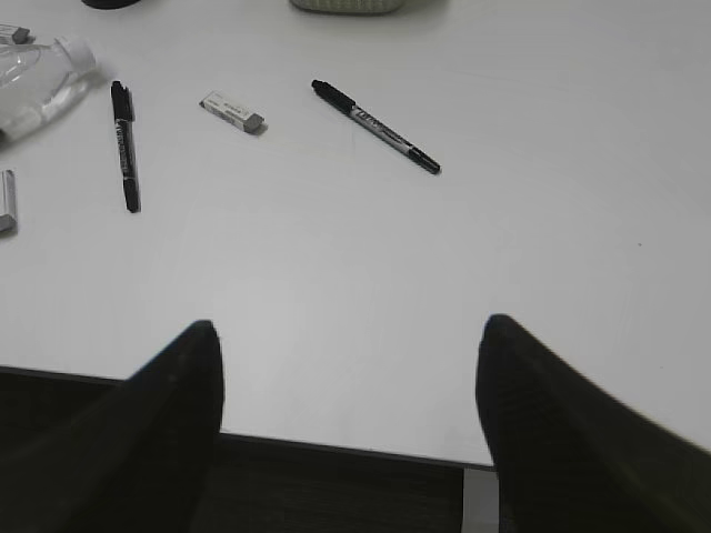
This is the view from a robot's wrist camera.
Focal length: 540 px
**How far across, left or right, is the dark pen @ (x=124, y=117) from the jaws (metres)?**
0.182 m to the left

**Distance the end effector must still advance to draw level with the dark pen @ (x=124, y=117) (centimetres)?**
36.5 cm

